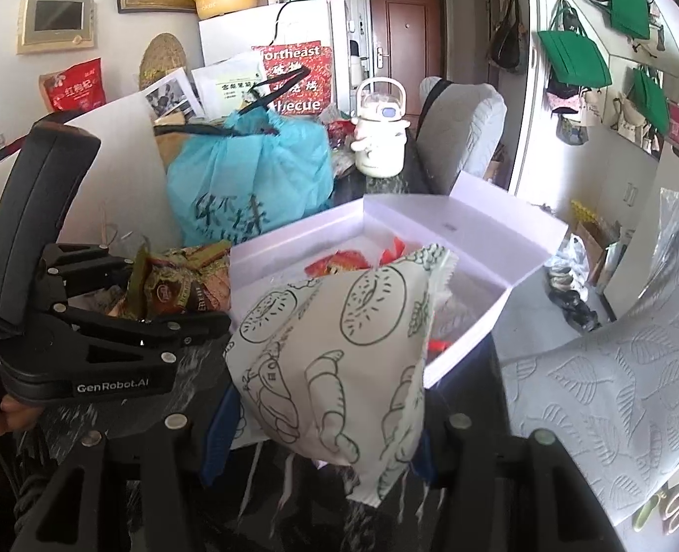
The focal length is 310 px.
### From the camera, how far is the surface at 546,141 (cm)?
144.7 cm

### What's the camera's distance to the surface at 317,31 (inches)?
29.4 in

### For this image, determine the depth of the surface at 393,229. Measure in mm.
374 mm

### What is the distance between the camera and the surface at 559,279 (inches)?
54.2 in

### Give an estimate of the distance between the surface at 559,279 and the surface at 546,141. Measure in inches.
33.8 in

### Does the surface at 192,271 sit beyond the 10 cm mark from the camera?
yes

